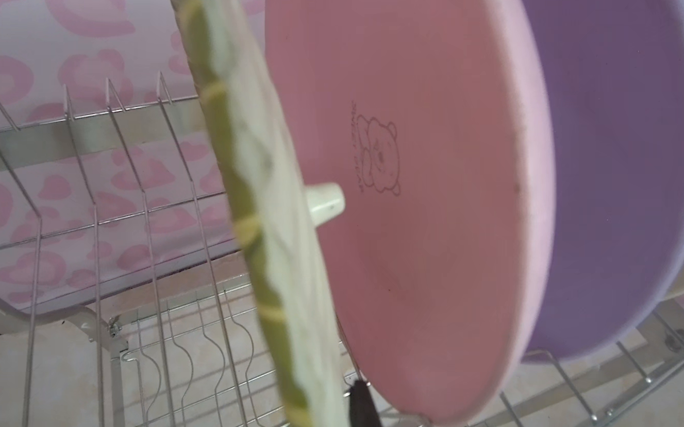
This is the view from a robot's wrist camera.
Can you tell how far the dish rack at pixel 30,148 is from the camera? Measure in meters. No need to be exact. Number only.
0.21
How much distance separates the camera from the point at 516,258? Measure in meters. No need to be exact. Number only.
0.07
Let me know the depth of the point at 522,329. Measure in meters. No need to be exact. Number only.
0.07
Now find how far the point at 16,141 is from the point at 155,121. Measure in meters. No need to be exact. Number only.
0.08
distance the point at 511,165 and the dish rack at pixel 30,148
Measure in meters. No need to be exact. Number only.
0.26
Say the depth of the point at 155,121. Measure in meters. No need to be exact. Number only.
0.21
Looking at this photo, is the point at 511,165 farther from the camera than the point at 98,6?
Nope
